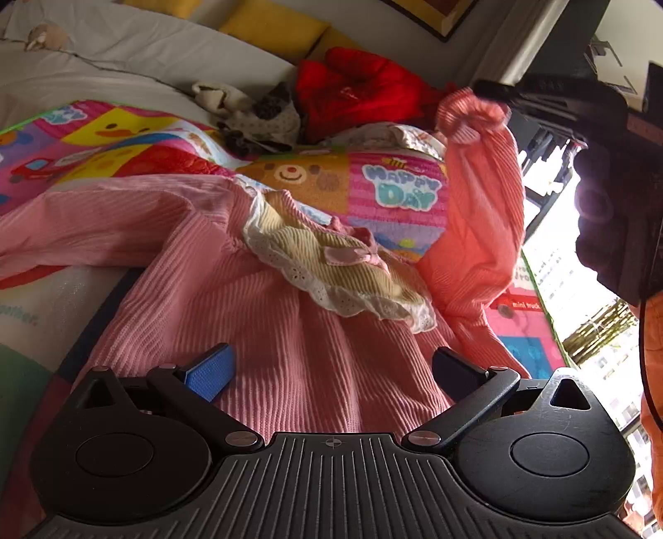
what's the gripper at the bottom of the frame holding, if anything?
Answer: The gripper at the bottom isn't holding anything; its jaws are open in front of the pink top.
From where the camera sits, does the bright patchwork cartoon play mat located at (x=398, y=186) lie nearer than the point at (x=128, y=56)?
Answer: yep
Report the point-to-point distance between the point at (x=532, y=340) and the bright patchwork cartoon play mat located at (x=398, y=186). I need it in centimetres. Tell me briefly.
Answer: Somewhere around 34.0 cm.
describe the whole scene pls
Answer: A pink ribbed long-sleeved top with a lace-trimmed yellowish collar is spread over a colorful cartoon mat. Behind it are a red cloth item, some other bundled fabric, and a grey sofa-like surface with yellow cushions. A black gripper is in the foreground, and another dark device is at the right by a raised sleeve.
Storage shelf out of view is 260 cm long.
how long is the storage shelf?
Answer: The storage shelf is 260 cm long.
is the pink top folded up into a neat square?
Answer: No, it's spread out.
